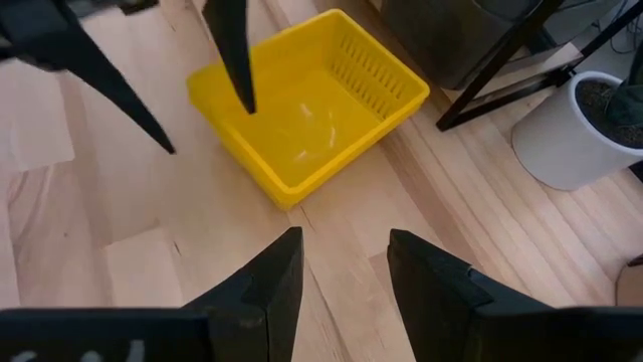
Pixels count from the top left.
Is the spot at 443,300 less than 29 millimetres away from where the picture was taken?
no

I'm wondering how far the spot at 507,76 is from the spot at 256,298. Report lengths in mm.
It's about 353 millimetres.

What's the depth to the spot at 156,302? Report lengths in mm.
The camera is 223 millimetres from the spot at 156,302.

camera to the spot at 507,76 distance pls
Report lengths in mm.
Somewhere near 323 millimetres.

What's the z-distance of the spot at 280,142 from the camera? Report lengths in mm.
Somewhere near 295 millimetres.

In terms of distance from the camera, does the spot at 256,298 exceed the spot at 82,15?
no

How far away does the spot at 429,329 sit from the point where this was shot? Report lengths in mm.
The depth is 77 millimetres.

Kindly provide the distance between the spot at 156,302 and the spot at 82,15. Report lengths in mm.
It comes to 177 millimetres.

